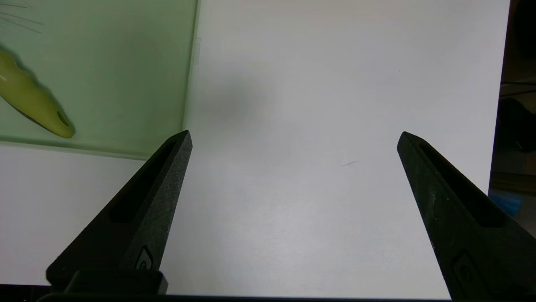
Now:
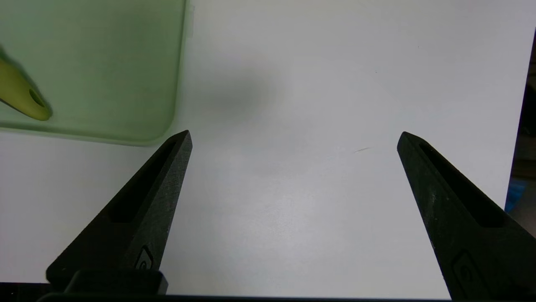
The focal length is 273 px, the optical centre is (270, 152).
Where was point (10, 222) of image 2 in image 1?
[33, 229]
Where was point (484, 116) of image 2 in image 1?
[462, 131]
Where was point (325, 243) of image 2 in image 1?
[318, 249]
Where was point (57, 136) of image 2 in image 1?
[78, 151]
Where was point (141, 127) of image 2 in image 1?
[152, 143]
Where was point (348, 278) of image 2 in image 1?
[340, 282]
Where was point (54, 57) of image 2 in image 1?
[78, 83]
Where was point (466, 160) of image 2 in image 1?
hidden
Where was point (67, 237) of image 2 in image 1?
hidden
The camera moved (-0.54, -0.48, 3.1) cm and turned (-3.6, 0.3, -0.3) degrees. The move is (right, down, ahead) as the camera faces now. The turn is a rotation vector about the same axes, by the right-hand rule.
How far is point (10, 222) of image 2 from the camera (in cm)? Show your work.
Match in image 1: (33, 229)
Lens distortion: small
With the camera's turn undone = (33, 229) rotated by (3.6, -0.3, 0.3) degrees = (34, 210)
Parallax in x = 34 - 10 = 24 px
Pixels from centre = 34 - 270 = -236 px
Depth = (focal length × move right - pixels from centre × move ahead) / parallax = (273 × (-0.54) - (-236) × 3.1) / 24 = (-147.42 - (-731.6)) / 24 = 584.18 / 24 = 24.3 cm
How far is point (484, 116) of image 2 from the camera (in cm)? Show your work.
Match in image 1: (462, 131)
Lens distortion: small
With the camera's turn undone = (462, 131) rotated by (3.6, -0.3, 0.3) degrees = (461, 115)
Parallax in x = 461 - 484 = -23 px
Pixels from centre = 461 - 270 = 191 px
Depth = (focal length × move right - pixels from centre × move ahead) / parallax = (273 × (-0.54) - 191 × 3.1) / (-23) = (-147.42 - 592.1) / (-23) = -739.52 / (-23) = 32.2 cm
